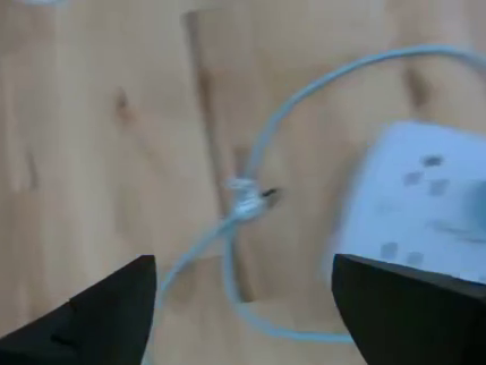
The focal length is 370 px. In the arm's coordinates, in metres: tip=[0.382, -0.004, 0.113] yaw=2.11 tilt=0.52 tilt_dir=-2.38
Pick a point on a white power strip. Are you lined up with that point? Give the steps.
White power strip: at (408, 226)
Spot straight below the gripper: (250, 263)
Error right in the picture ~ 0.076 m
Error up in the picture ~ 0.018 m
Picture right, in the arm's axes = (cos(yaw), sin(yaw)) = (cos(2.11), sin(2.11)) = (-0.513, 0.858)
Picture up, in the arm's axes = (-sin(yaw), cos(yaw)) = (-0.858, -0.513)
Move = error right * picture right + error up * picture up = 0.076 * (-0.513, 0.858) + 0.018 * (-0.858, -0.513) = (-0.054, 0.056) m
Target = tip + move = (0.382, -0.004) + (-0.054, 0.056) = (0.328, 0.052) m
Distance to move = sqrt((-0.054)**2 + 0.056**2) = 0.078 m
Lined up (within 0.02 m)? 0.078 >= 0.02, so no
